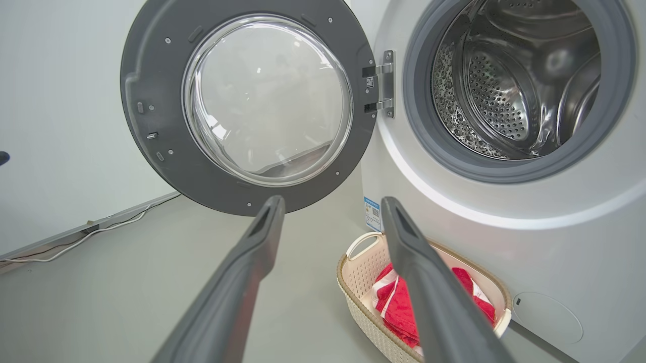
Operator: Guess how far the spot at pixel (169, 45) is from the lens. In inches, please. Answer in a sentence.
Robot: From the lens, the spot at pixel (169, 45) is about 13.3 in away.
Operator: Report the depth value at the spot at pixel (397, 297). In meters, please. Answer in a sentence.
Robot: The z-distance from the camera to the spot at pixel (397, 297) is 0.441 m.
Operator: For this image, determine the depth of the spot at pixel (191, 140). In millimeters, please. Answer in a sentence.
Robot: From the lens, the spot at pixel (191, 140) is about 392 mm away.
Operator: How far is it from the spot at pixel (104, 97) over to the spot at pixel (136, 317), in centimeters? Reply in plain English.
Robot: Straight-line distance, the spot at pixel (104, 97) to the spot at pixel (136, 317): 71.2 cm.
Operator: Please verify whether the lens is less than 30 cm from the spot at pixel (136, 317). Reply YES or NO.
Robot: NO.
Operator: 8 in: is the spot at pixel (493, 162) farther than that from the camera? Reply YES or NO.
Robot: YES.
